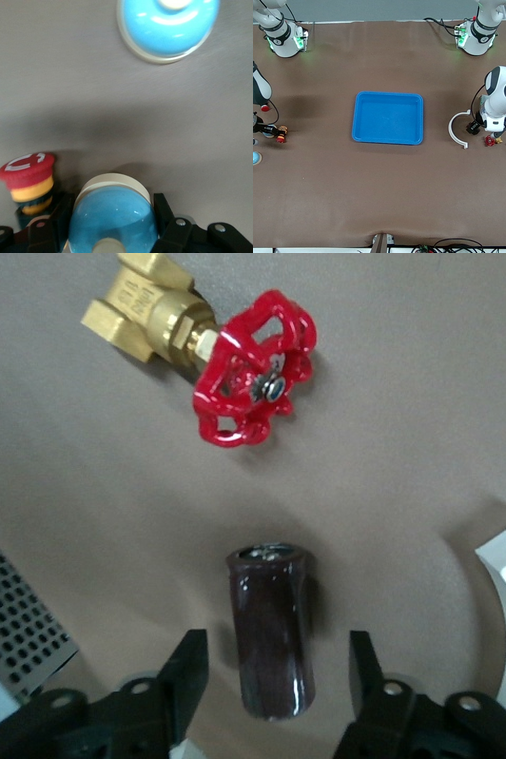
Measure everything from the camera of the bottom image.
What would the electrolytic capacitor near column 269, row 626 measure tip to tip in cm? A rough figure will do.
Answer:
In real life, the electrolytic capacitor near column 269, row 626 is about 7 centimeters long.
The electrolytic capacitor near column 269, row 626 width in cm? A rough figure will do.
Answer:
The electrolytic capacitor near column 269, row 626 has a width of 3 centimeters.
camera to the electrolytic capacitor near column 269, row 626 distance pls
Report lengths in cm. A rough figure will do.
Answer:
The picture puts the electrolytic capacitor near column 269, row 626 at a depth of 15 centimeters.
